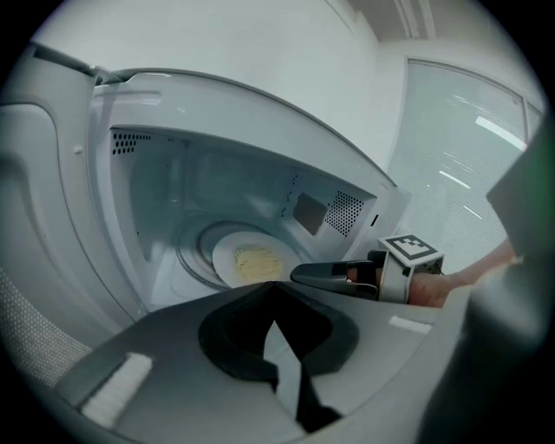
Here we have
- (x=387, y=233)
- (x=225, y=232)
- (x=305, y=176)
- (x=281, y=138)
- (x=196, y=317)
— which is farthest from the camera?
(x=305, y=176)

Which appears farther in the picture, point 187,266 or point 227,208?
point 227,208

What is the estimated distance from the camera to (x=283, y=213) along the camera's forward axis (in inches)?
15.83

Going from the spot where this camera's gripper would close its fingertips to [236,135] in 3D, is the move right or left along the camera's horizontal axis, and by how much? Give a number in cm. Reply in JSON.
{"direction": "left", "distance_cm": 3.3}

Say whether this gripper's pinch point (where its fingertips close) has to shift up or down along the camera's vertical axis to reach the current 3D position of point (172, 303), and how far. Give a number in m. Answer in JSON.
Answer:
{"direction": "down", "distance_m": 0.048}

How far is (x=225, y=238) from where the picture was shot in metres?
0.23

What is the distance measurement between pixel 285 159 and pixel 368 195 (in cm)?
15.4

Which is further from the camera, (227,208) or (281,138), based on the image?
(227,208)

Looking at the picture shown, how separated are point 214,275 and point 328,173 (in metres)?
0.20

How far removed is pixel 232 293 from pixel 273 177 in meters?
0.34

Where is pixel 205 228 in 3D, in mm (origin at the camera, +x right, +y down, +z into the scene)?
(-157, 16, 263)

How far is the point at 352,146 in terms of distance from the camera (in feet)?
0.33

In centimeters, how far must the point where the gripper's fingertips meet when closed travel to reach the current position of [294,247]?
18.9

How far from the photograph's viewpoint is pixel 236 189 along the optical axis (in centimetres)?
34.5

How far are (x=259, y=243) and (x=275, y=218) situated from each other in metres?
0.17

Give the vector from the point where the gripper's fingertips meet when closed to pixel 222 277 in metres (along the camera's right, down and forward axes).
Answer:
(-0.084, 0.025, 0.056)

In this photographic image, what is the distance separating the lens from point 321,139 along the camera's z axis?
0.09 metres

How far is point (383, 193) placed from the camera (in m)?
0.16

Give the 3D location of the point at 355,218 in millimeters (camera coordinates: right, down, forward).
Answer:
(128, -5, 197)

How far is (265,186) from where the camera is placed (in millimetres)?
375

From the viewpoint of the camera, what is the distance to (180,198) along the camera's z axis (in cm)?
27.2

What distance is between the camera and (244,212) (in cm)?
38.0

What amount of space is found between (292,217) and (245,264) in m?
0.20

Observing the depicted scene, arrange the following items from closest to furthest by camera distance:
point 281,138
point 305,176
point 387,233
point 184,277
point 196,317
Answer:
1. point 196,317
2. point 281,138
3. point 184,277
4. point 387,233
5. point 305,176

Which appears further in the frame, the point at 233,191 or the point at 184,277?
the point at 233,191

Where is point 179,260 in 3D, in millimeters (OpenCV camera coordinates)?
(-150, 61, 168)
